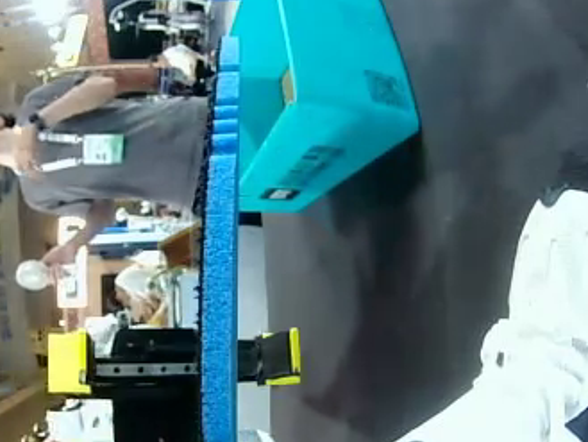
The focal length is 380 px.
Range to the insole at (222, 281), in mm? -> About 77 millimetres.
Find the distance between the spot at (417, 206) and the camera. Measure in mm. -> 389 millimetres.
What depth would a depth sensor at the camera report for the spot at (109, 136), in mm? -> That's 1005 millimetres.
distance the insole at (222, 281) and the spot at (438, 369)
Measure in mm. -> approx 329 millimetres
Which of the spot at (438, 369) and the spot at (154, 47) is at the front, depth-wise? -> That would be the spot at (438, 369).
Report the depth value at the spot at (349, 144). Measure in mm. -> The depth is 419 millimetres.
